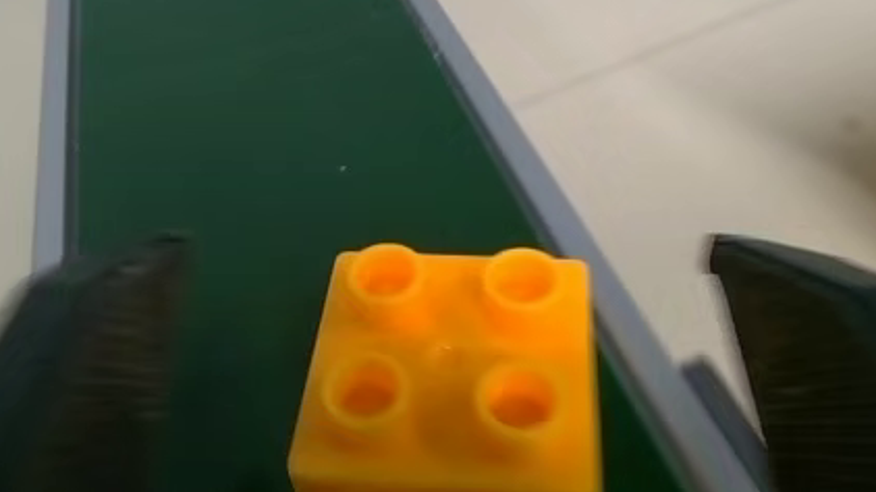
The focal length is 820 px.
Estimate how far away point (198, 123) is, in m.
0.162
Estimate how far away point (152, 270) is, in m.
0.094
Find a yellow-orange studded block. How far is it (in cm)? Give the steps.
Position in the image: (449, 395)
Endpoints: (301, 404), (596, 413)
Span in pixels = sqrt((596 - 301)^2 + (413 - 404)^2) = 295 px
Real span ≈ 3.0 cm
Distance from the camera = focal length * real span / span in pixels = 820 * 3.0 / 295 = 8.3 cm
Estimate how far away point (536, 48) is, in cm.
29.6
